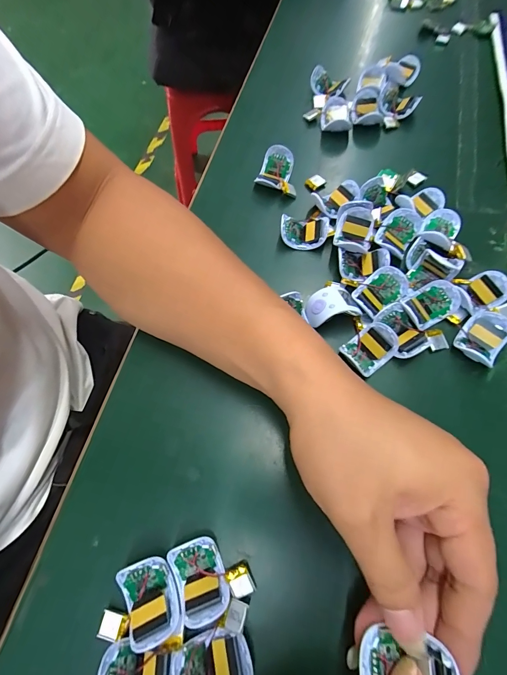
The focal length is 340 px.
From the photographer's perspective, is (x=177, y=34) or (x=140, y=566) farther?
(x=177, y=34)

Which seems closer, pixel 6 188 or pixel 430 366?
pixel 6 188

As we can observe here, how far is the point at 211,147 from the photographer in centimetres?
139.0

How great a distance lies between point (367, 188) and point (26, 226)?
0.278 meters

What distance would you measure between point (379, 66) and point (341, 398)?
1.306ft

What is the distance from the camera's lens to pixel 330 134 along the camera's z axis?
14.15 inches

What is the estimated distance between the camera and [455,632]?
0.149 m

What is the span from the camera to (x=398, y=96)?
0.370m

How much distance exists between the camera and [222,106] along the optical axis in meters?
0.909

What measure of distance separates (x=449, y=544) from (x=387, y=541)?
0.092ft

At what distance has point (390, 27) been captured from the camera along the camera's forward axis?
1.422 ft

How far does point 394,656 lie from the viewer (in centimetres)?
15.9

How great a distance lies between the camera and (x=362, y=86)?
365 millimetres

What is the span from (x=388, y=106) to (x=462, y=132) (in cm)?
8.2

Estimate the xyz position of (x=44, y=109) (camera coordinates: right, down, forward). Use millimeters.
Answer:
(-125, -137, 202)

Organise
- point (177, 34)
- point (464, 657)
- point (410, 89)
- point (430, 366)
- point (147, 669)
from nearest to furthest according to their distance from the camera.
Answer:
point (464, 657), point (147, 669), point (430, 366), point (410, 89), point (177, 34)

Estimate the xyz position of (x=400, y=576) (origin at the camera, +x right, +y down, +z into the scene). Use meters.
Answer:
(0.065, 0.106, 0.150)

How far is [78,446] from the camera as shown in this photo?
0.333m

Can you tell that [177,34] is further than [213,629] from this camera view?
Yes

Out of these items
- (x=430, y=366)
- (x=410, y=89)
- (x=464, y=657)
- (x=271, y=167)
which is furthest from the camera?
(x=410, y=89)

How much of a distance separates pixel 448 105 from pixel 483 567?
0.418 m

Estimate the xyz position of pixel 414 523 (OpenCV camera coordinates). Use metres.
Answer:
(0.085, 0.099, 0.179)

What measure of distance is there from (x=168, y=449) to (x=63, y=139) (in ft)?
1.001
